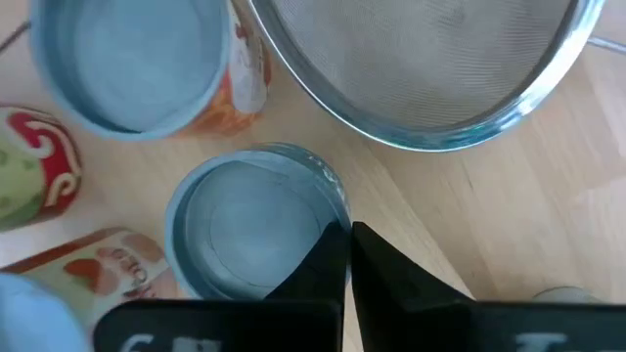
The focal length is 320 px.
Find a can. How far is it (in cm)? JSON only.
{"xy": [40, 160], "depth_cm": 14.5}
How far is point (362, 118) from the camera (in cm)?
15.0
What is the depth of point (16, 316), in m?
0.125
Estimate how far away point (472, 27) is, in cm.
16.8
